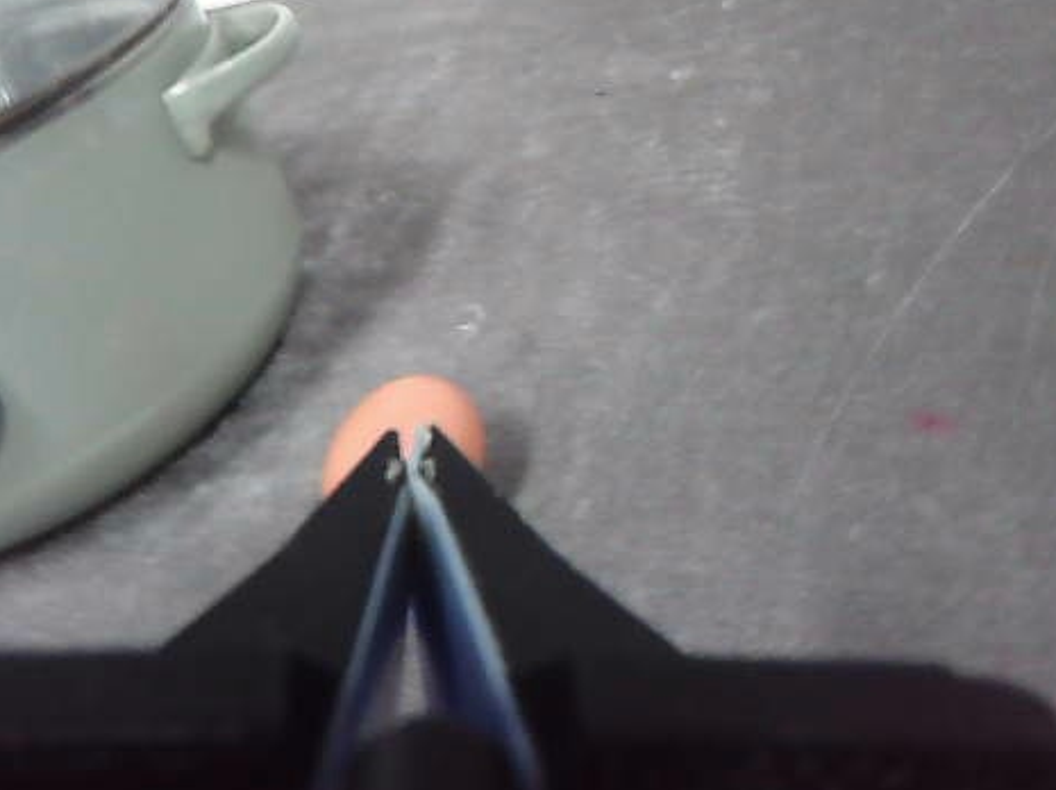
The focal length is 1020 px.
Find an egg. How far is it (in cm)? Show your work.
Pixel: (412, 402)
Edges: (331, 443), (478, 415)
Span in pixels = √((478 − 331)² + (443 − 415)²) = 150 px
True span ≈ 4.4 cm
Depth = focal length × true span / span in pixels = 1020 × 4.4 / 150 = 29.9 cm
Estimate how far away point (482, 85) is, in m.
0.58
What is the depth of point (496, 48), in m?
0.62
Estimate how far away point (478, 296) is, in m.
0.40
